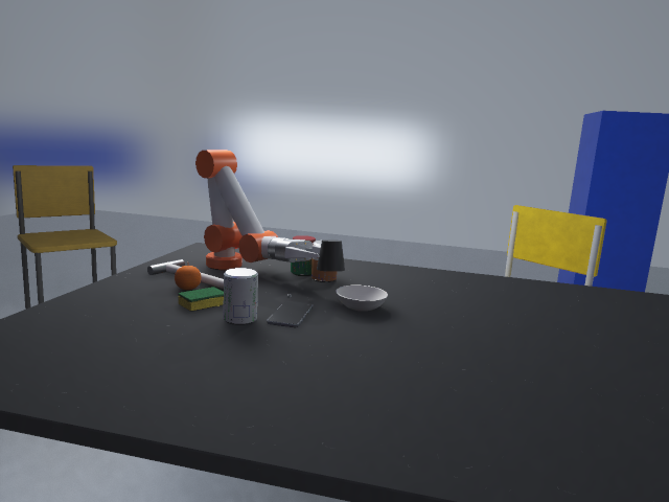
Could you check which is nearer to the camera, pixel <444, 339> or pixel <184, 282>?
pixel <444, 339>

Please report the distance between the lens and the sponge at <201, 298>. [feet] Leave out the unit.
3.9

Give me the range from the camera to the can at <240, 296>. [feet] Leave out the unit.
3.6

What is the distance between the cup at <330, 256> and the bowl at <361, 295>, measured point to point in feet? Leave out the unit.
0.4

